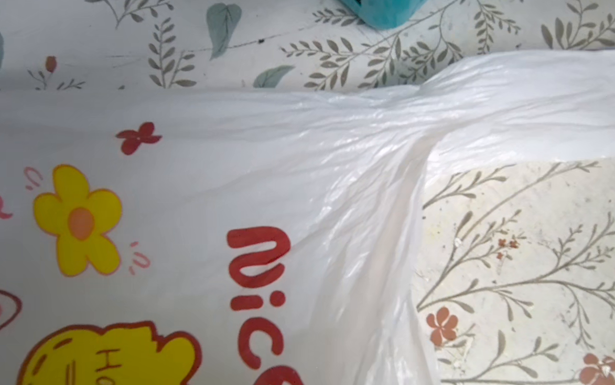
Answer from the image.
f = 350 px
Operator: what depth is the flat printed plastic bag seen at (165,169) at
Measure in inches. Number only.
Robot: 6.9
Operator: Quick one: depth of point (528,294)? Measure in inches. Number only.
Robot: 6.1
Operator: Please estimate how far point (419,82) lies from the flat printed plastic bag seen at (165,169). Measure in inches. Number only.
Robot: 5.2
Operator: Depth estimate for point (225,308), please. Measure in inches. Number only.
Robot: 6.2
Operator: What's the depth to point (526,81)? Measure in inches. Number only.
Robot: 6.5
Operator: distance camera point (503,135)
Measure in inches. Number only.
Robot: 6.5
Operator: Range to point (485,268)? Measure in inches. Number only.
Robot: 6.3
